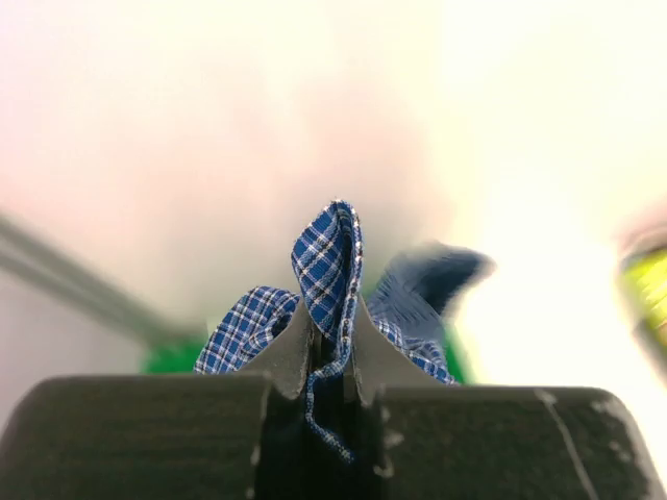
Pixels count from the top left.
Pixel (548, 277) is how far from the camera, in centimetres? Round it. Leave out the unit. 55
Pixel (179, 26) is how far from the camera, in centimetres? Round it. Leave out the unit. 22
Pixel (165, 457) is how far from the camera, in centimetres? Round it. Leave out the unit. 3
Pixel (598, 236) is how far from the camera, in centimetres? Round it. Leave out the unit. 49
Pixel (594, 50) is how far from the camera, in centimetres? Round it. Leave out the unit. 27
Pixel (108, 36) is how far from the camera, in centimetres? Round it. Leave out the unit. 22
